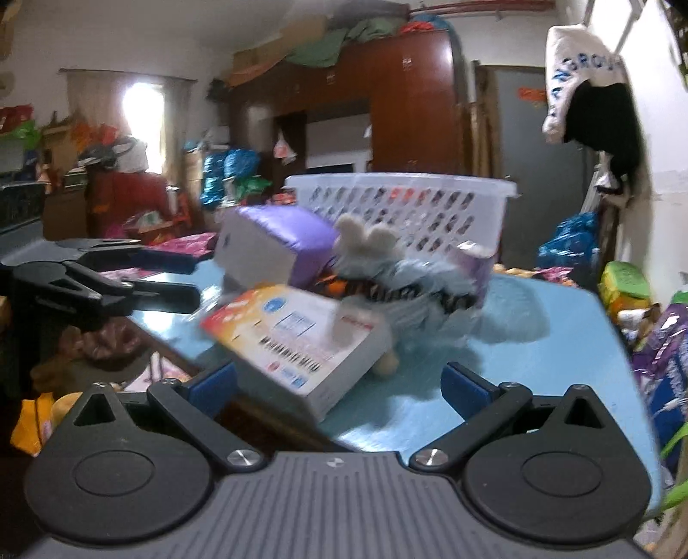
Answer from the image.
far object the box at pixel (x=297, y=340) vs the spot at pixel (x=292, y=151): the spot at pixel (x=292, y=151)
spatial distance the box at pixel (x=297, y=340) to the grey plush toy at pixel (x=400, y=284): 7.5 centimeters
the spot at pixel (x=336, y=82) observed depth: 261.2 centimeters
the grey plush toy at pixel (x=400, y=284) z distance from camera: 20.5 centimeters
